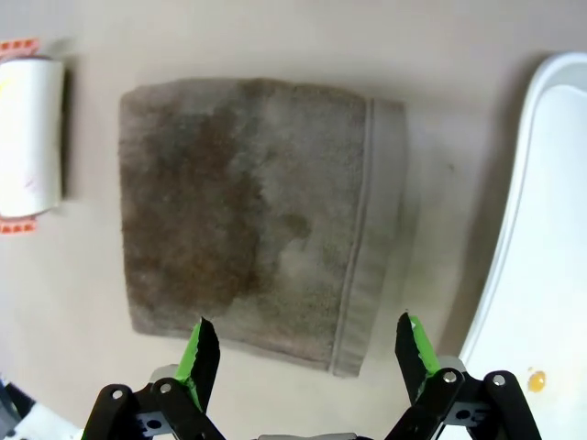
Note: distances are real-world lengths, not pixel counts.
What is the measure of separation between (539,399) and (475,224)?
0.548 ft

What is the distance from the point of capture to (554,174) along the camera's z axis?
14.7 cm

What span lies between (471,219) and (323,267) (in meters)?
0.09

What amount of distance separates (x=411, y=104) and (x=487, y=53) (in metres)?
0.06

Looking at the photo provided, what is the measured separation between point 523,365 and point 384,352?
0.345 feet

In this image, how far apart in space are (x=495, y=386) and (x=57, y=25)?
0.34 metres

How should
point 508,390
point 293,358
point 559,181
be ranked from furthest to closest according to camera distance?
point 293,358, point 559,181, point 508,390

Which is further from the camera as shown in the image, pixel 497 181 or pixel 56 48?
pixel 56 48

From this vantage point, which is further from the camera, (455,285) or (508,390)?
(455,285)

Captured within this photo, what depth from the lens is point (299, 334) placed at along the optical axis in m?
0.19

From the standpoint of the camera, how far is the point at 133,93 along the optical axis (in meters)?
0.17

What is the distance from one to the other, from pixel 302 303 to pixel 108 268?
0.497ft

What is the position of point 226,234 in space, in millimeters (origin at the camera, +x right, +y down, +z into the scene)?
(-38, 4, 186)

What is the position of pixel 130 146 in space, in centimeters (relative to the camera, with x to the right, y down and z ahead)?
(-9.5, -4.7, 17.6)

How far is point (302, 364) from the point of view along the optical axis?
0.703ft

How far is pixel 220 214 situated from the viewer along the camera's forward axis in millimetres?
183

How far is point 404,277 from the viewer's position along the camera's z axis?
18.4 cm

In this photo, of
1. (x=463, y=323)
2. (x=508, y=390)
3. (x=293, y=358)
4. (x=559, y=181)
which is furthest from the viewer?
(x=293, y=358)

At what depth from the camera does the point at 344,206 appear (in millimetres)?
166

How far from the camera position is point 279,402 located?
0.23 metres

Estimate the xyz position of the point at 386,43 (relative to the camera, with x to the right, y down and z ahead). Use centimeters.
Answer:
(4.8, -9.5, 15.1)

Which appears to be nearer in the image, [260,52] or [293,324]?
[260,52]

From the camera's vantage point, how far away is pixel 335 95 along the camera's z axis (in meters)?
0.15
